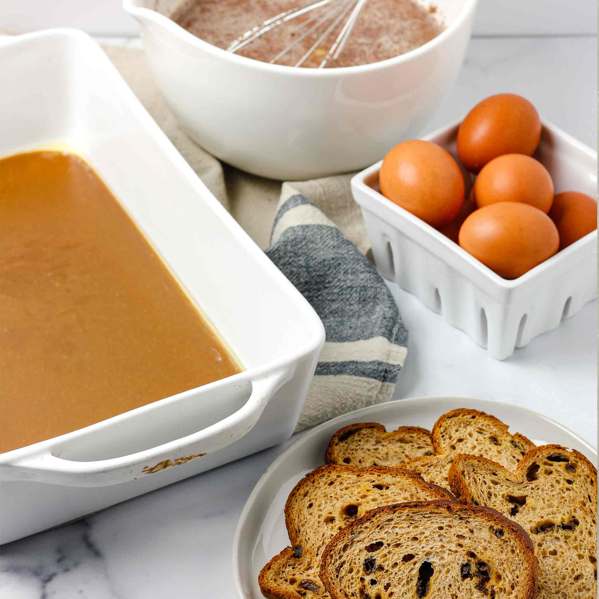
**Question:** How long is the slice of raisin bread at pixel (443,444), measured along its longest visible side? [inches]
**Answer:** 4 inches

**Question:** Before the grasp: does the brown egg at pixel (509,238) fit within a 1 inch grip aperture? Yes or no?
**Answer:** no

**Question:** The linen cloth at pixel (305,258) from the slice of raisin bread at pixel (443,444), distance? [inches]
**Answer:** 6 inches

